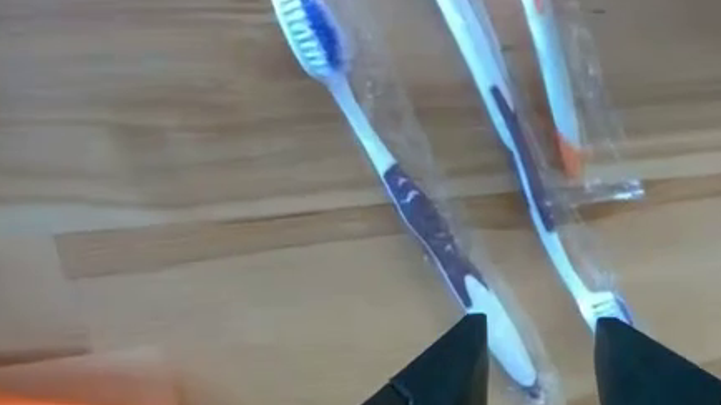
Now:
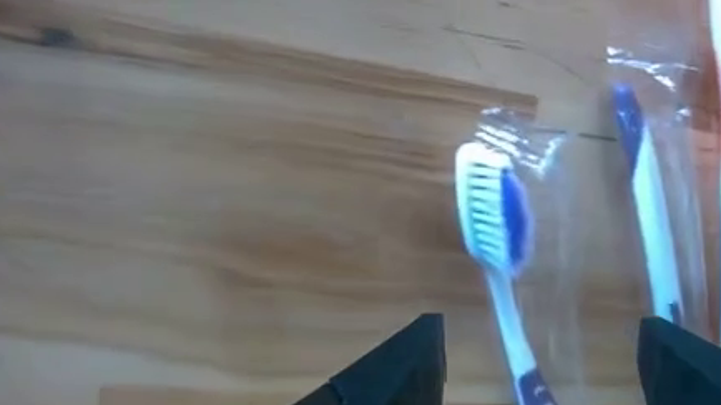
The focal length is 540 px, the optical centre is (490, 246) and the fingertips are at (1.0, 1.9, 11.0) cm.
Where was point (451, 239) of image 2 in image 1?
[296, 69]
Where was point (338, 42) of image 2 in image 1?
out of view
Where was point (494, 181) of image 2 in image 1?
[296, 1]
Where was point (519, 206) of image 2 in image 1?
[324, 19]
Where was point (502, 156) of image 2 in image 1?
out of view
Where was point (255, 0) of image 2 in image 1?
out of view
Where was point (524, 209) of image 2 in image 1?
[330, 22]
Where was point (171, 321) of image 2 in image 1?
[88, 173]
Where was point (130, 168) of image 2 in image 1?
[15, 51]
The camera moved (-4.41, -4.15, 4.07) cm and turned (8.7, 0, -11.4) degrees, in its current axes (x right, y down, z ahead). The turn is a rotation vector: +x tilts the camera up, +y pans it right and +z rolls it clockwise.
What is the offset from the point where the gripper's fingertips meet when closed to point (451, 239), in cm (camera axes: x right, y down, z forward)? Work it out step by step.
Same point in image 1: (296, 69)
Lens distortion: small
With the camera's turn undone = (296, 69) rotated by (-8.7, 0, 11.4) degrees = (333, 123)
Parallax in x = 333 - 451 = -118 px
Pixels from centre = 333 - 490 = -157 px
Depth = (focal length * move right - pixels from centre * move ahead) / parallax = (540 * (-4.41) - (-157) * 4.07) / (-118) = (-2381.4 - (-638.99)) / (-118) = -1742.41 / (-118) = 14.8 cm
Right of the camera = (x - centre x) * depth / focal length = (451 - 490) * 14.8 / 540 = -1.1 cm
Down from the camera = (y - centre y) * depth / focal length = (239 - 246) * 14.8 / 540 = -0.2 cm
From the fingertips = (right, down, depth) - fingertips = (-1.1, -0.2, 14.8) - (1.0, 1.9, 11.0) = (-2.1, -2.1, 3.8) cm
Would closing now pinch that exact spot? no
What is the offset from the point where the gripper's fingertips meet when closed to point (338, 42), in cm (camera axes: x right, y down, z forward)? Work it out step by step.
Same point in image 1: out of view, so can't triangulate
Depth by eye: about 12.5 cm
Right of the camera = (x - centre x) * depth / focal length = (338 - 490) * 12.5 / 540 = -3.5 cm
Down from the camera = (y - centre y) * depth / focal length = (42 - 246) * 12.5 / 540 = -4.7 cm
From the fingertips = (right, down, depth) - fingertips = (-3.5, -4.7, 12.5) - (1.0, 1.9, 11.0) = (-4.5, -6.6, 1.5) cm
Would closing now pinch that exact spot? no
